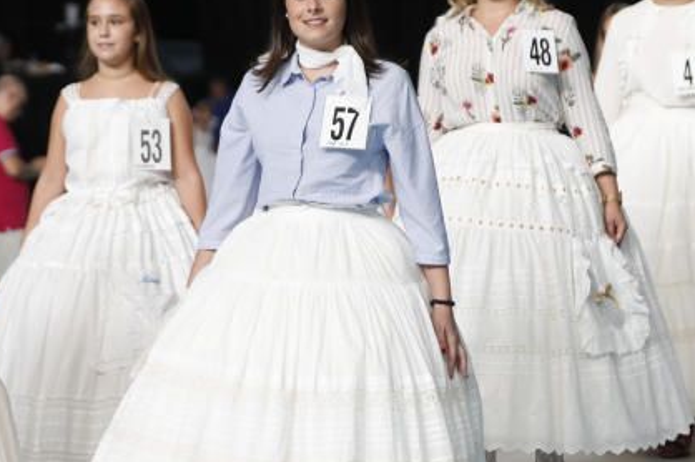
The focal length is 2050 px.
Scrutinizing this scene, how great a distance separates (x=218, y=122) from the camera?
16.4 metres

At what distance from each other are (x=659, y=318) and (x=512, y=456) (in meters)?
0.93

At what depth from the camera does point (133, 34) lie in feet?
17.8

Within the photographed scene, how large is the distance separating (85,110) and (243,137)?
4.95ft

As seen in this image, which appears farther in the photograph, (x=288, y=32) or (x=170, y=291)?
(x=170, y=291)

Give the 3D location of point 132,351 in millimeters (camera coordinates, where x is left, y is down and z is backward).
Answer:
(550, 308, -5220)

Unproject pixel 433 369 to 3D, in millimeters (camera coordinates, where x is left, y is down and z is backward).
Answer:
(-155, 252, -3709)

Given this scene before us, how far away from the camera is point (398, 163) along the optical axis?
3907mm

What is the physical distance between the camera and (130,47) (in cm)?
542

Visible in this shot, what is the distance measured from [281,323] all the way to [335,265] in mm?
150

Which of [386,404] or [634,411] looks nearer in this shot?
[386,404]

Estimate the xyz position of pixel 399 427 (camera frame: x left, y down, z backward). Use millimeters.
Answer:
(-93, 350, -3633)

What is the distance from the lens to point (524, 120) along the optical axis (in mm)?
5108

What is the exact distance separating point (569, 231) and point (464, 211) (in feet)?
0.87

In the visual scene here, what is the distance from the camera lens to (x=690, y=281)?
243 inches

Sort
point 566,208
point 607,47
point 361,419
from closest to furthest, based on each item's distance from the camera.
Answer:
point 361,419, point 566,208, point 607,47

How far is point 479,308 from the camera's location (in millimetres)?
5116

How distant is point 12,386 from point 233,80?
1294 cm

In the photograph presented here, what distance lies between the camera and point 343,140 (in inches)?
149

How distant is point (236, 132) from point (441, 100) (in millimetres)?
1289

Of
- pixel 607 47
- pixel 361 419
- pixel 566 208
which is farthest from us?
pixel 607 47

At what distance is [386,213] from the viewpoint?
173 inches

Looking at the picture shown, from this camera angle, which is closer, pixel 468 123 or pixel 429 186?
pixel 429 186
